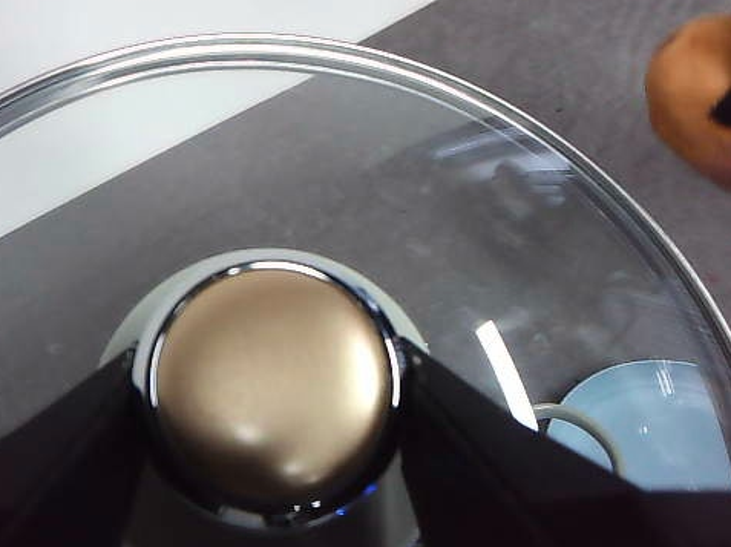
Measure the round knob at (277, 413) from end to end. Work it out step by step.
True span ~ 3.4 cm
Edges: (262, 269), (287, 508)
Apparent span = sqrt((287 - 262)**2 + (508 - 269)**2) = 240 px
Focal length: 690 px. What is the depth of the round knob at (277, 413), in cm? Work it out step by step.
Depth = focal length * true span / apparent span = 690 * 3.4 / 240 = 9.8 cm
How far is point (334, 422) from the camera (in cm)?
9.7
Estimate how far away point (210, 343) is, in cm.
10.2
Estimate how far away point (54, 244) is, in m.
0.793
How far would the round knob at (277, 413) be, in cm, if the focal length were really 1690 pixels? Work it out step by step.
Depth = focal length * true span / apparent span = 1690 * 3.4 / 240 = 23.9 cm
